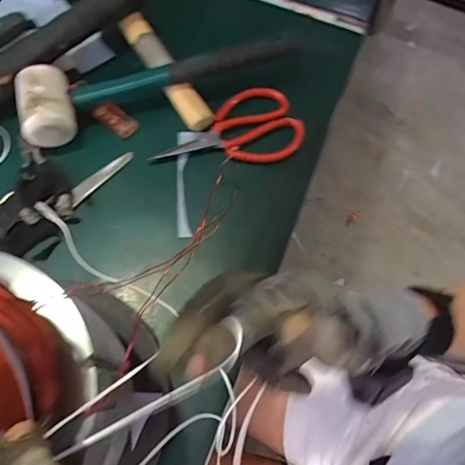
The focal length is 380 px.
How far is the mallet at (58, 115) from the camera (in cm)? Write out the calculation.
Edges: (14, 82), (301, 49)
Actual span ≈ 30.0 cm
Span in pixels = √((301 − 14)² + (82 − 49)²) = 289 px
Distance from the camera = focal length × actual span / span in pixels = 380 × 30.0 / 289 = 39.4 cm
